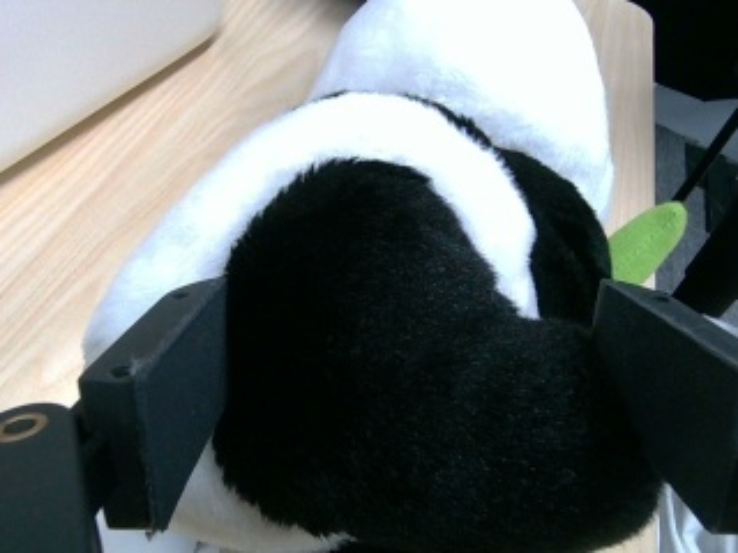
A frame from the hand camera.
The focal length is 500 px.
The real-world distance between the fur at x=397, y=381 and the point at x=333, y=238 is approximately 28 mm.
The real-world distance between the point at x=257, y=49 and the point at x=305, y=332 is approximately 291 mm.
The real-world distance between the point at x=194, y=146 and the point at x=199, y=298 is approximately 213 mm.
The real-world distance between the point at x=561, y=432 and the point at x=268, y=146 is approximately 74 mm.
The fur at x=397, y=381 lies at roughly 81 mm from the camera.
The point at x=199, y=298 appears at a camera distance of 82 mm.
The range offset of the point at x=257, y=49 beyond the point at x=333, y=238 is 232 mm.
The point at x=194, y=146 is farther from the camera than the point at x=305, y=332 by 183 mm.
